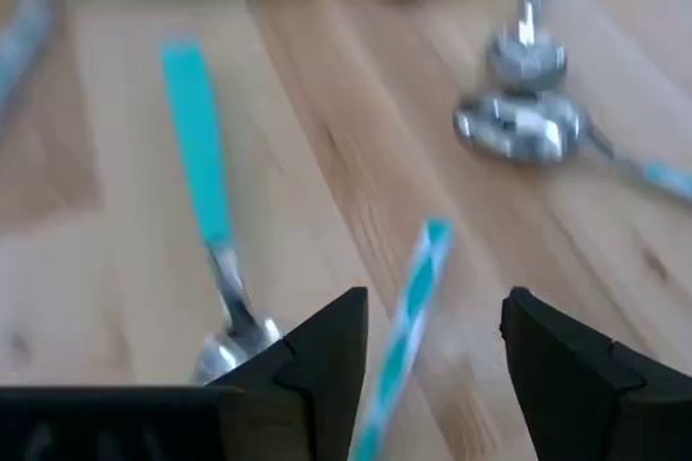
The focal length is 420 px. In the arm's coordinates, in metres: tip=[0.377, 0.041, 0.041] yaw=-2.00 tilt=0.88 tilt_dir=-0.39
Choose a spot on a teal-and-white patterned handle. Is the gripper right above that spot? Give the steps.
Teal-and-white patterned handle: at (434, 244)
Going straight down, the gripper lands at: (431, 351)
Gap right in the image ≈ 0.003 m
Gap up in the image ≈ 0.041 m
Image right, in the arm's axes = (cos(yaw), sin(yaw)) = (cos(-2.00), sin(-2.00)) = (-0.416, -0.909)
Image up, in the arm's axes = (-sin(yaw), cos(yaw)) = (0.909, -0.416)
Move = gap right × image right + gap up × image up = 0.003 × (-0.416, -0.909) + 0.041 × (0.909, -0.416) = (0.036, -0.020) m
New position = tip + move = (0.377, 0.041) + (0.036, -0.020) = (0.413, 0.021) m
Length of the move = √(0.036² + (-0.020)²) = 0.041 m
Lined up (within 0.02 m)? 0.041 ≥ 0.02, so no
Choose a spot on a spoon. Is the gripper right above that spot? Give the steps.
Spoon: at (526, 57)
Going straight down, the gripper lands at: (431, 351)
Gap right in the image ≈ 0.052 m
Gap up in the image ≈ 0.137 m
Image right, in the arm's axes = (cos(yaw), sin(yaw)) = (cos(-2.00), sin(-2.00)) = (-0.416, -0.909)
Image up, in the arm's axes = (-sin(yaw), cos(yaw)) = (0.909, -0.416)
Move = gap right × image right + gap up × image up = 0.052 × (-0.416, -0.909) + 0.137 × (0.909, -0.416) = (0.103, -0.104) m
New position = tip + move = (0.377, 0.041) + (0.103, -0.104) = (0.480, -0.063) m
Length of the move = √(0.103² + (-0.104)²) = 0.146 m
Lined up (within 0.02 m)? 0.146 ≥ 0.02, so no
